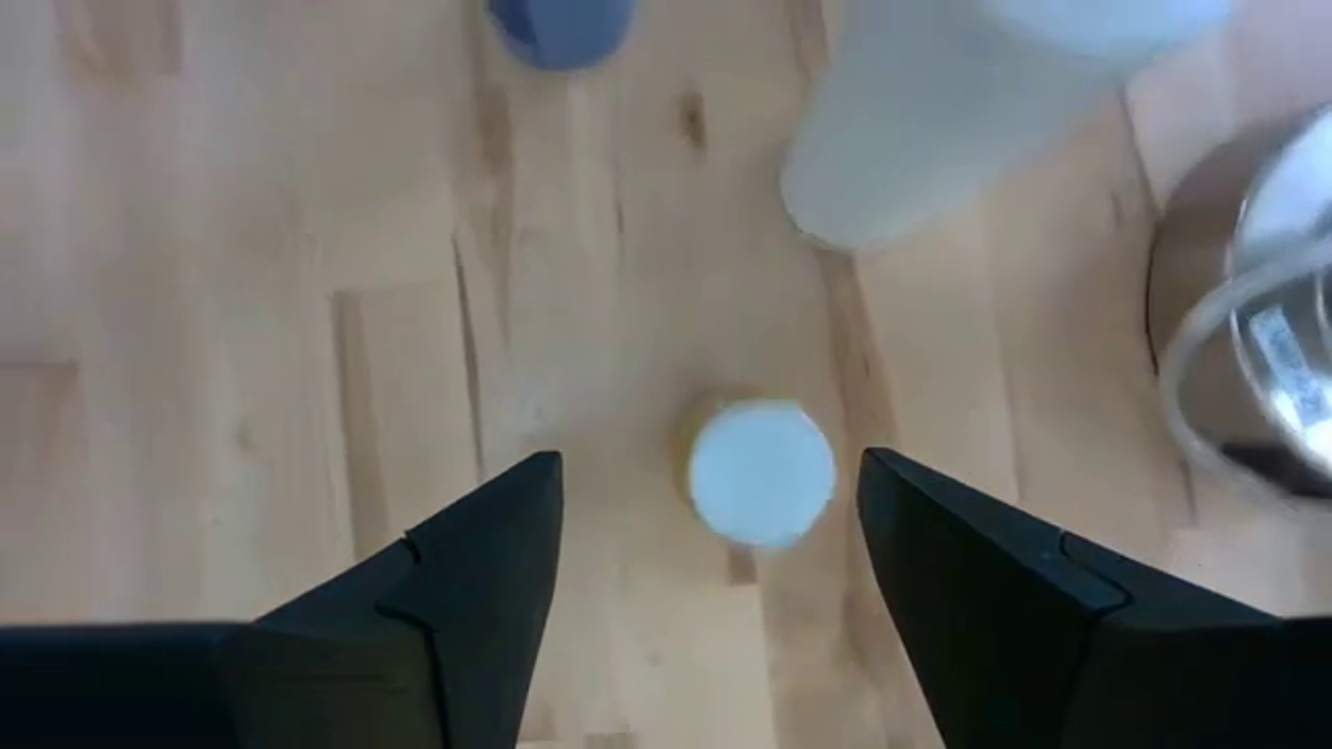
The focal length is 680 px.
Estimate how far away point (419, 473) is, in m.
0.22
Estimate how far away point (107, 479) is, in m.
0.23
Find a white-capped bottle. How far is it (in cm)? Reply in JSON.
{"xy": [760, 473], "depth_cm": 12.4}
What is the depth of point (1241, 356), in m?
0.19
